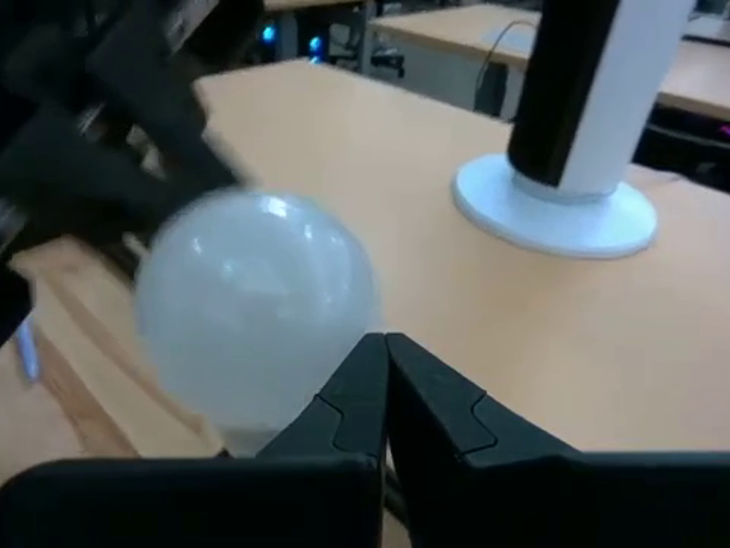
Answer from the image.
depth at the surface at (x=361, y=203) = 736mm
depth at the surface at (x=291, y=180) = 780mm
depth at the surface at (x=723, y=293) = 621mm
